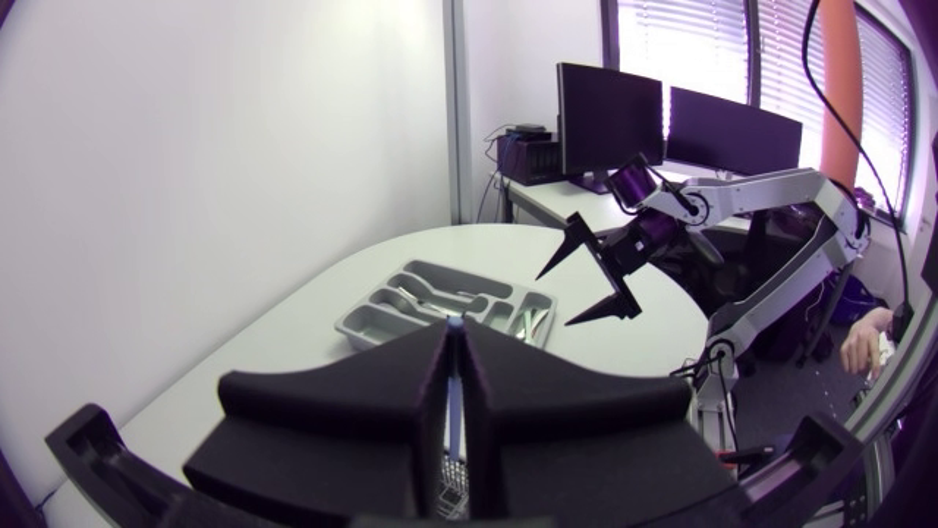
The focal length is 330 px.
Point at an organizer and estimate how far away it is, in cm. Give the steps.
Position in the image: (428, 292)
Edge pixels: (355, 305), (555, 302)
Size in pixels = sqrt((555 - 355)^2 + (305 - 302)^2) = 200 px
Actual size: about 41.0 cm
Depth = focal length * actual size / size in pixels = 330 * 41.0 / 200 = 67.7 cm
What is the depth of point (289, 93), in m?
0.668
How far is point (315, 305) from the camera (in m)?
0.725
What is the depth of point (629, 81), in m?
1.223
